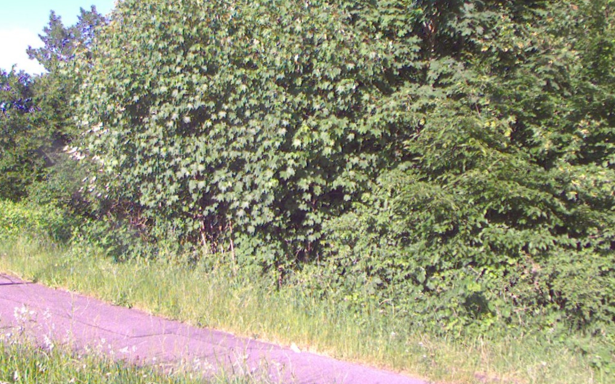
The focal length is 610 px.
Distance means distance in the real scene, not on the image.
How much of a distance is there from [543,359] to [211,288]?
15.5 feet

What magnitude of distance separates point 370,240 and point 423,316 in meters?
1.45

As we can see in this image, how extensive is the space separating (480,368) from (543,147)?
3.28 meters

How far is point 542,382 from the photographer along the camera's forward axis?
6.81 meters

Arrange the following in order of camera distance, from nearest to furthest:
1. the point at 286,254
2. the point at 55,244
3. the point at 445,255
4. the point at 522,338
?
the point at 522,338 < the point at 445,255 < the point at 286,254 < the point at 55,244

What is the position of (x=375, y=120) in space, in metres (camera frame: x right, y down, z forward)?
(0.89, -0.93, 8.75)

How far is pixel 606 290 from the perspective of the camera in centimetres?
765

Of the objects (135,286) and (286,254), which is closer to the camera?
(135,286)

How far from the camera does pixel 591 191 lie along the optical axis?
914cm

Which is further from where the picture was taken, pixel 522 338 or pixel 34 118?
pixel 34 118

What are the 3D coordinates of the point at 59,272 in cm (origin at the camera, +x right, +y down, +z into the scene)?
(-439, 136, 1018)

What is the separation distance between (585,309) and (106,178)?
9942 mm

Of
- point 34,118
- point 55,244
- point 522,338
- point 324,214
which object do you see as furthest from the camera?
point 34,118

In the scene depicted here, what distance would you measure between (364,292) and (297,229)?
3049mm

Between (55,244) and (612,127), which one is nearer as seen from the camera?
(612,127)

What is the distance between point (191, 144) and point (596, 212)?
5865 millimetres

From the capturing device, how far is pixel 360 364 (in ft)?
23.3

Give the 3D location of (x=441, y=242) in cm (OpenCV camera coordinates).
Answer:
(180, 69, 880)

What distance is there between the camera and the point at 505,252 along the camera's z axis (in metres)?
8.66

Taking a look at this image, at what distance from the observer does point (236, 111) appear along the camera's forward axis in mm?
9732

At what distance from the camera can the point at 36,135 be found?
26.0m

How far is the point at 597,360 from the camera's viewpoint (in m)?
7.59

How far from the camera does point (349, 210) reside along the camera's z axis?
36.1 feet
